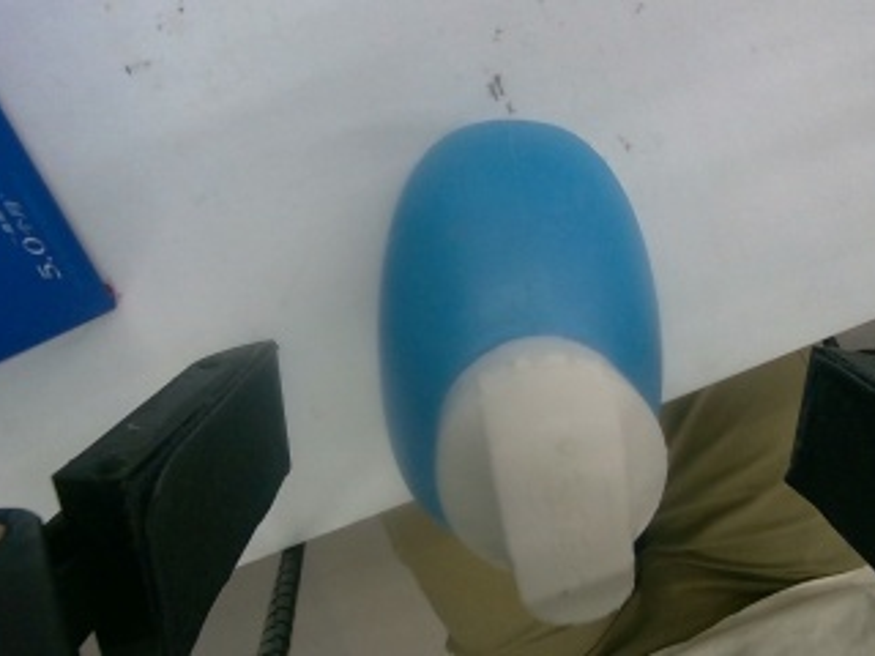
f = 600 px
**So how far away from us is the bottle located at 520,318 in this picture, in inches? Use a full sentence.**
The bottle located at 520,318 is at a depth of 3.6 inches.

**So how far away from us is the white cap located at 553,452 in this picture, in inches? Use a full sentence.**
The white cap located at 553,452 is at a depth of 3.0 inches.

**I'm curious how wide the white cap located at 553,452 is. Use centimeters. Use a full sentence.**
The white cap located at 553,452 has a width of 3.2 centimeters.

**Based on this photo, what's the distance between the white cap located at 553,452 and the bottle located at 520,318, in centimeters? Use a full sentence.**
The segment joining the white cap located at 553,452 and the bottle located at 520,318 has a length of 2.4 centimeters.

